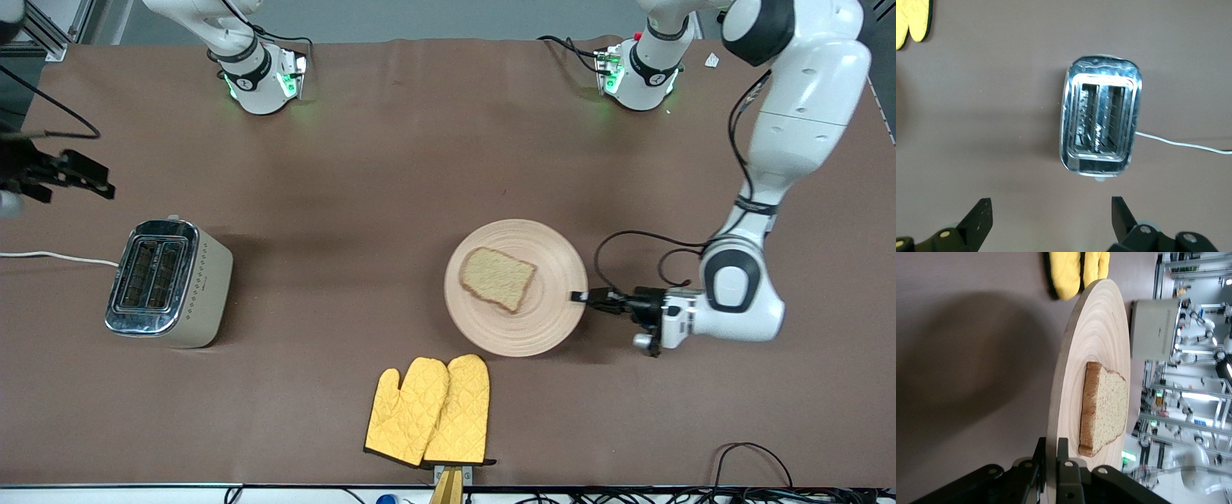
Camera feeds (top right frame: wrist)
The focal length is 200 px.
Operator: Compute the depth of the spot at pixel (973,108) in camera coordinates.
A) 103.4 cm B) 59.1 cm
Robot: B)
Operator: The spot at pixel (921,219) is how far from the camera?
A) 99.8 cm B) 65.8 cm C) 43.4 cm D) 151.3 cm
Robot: B)
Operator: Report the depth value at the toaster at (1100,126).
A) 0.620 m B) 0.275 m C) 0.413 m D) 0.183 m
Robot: C)
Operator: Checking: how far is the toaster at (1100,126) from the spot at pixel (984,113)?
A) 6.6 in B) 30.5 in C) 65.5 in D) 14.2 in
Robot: D)
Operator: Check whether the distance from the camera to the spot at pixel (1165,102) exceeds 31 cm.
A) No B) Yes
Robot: B)
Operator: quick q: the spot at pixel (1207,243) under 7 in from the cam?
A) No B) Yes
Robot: B)
